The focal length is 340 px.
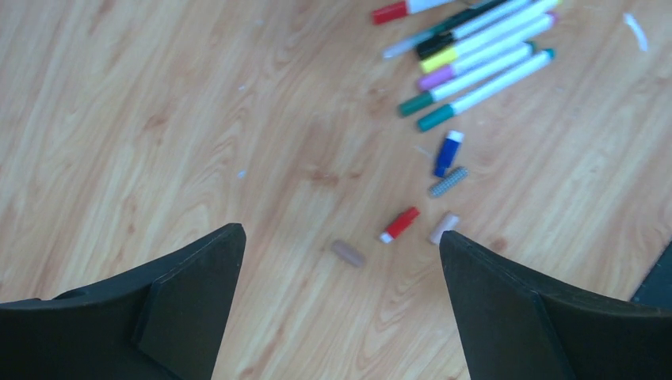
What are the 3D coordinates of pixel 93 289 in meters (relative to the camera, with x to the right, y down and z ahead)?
(-0.058, 0.023, 0.080)

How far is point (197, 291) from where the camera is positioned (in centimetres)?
10.4

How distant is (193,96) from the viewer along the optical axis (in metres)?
0.338

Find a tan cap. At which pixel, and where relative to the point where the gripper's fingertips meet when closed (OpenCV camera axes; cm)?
(348, 253), offset (0.7, 3.7, 16.6)

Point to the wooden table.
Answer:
[158, 119]

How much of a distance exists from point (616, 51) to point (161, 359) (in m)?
0.372

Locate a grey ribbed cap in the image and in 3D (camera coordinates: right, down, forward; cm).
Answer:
(448,180), at (9.2, -1.1, 29.8)

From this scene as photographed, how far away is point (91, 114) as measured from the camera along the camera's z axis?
0.356 metres

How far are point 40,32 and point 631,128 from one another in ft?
1.898

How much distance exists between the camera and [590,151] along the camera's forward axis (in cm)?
28.7

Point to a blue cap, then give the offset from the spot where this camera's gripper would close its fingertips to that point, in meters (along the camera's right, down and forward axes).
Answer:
[449, 153], offset (0.093, -0.053, 0.143)

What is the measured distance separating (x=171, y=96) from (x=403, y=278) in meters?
0.289

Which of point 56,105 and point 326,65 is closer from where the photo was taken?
point 326,65

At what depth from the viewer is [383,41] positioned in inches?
12.15

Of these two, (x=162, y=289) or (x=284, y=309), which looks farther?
(x=284, y=309)

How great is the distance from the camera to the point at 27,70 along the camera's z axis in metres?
0.365

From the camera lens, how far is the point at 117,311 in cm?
6.8

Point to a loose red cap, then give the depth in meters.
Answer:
[400, 224], 0.301 meters

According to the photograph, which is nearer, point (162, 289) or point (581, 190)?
point (162, 289)

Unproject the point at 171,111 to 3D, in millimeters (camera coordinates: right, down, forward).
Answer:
(-171, -83, 342)

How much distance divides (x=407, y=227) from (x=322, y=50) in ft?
0.598

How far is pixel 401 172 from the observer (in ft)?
1.021
